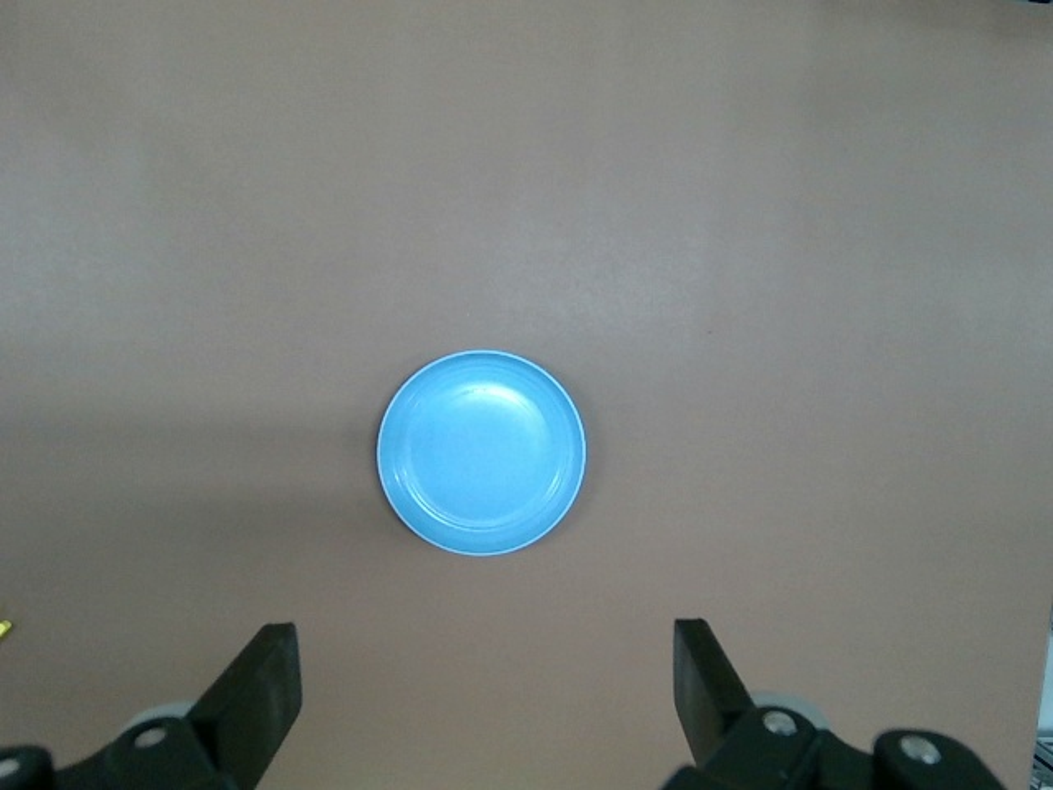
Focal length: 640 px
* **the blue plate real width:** 199 millimetres
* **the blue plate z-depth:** 624 millimetres
